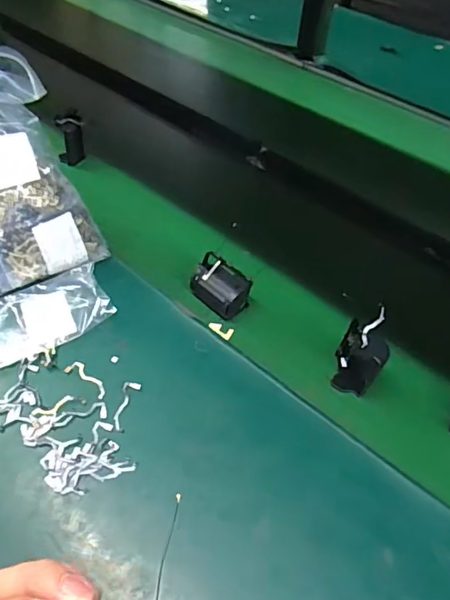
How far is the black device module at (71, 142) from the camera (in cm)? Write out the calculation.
Edge pixels: (67, 112), (75, 166)
Physical span ≈ 8.5 cm
Span in pixels = sqrt((75 - 67)^2 + (166 - 112)^2) = 55 px
Focal length ≈ 500 px
Distance = focal length * physical span / span in pixels = 500 * 8.5 / 55 = 77.3 cm
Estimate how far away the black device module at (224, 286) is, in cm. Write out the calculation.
Edge pixels: (196, 267), (246, 307)
Physical span ≈ 7.7 cm
Span in pixels = sqrt((246 - 196)^2 + (307 - 267)^2) = 64 px
Distance = focal length * physical span / span in pixels = 500 * 7.7 / 64 = 60.2 cm
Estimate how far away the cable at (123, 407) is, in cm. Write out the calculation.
Edge pixels: (135, 382), (113, 431)
Physical span ≈ 5.5 cm
Span in pixels = sqrt((135 - 113)^2 + (431 - 382)^2) = 54 px
Distance = focal length * physical span / span in pixels = 500 * 5.5 / 54 = 50.9 cm
